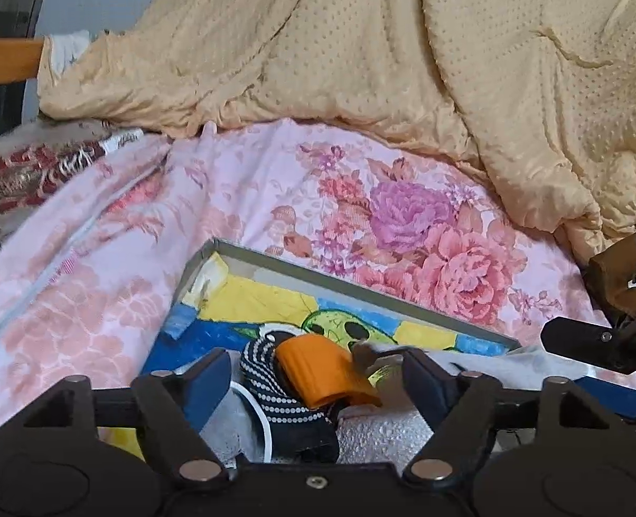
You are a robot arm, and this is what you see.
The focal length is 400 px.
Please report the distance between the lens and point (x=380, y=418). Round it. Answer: About 19 cm
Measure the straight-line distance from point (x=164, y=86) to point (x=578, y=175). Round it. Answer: About 72 cm
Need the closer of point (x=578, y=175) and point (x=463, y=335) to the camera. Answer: Point (x=463, y=335)
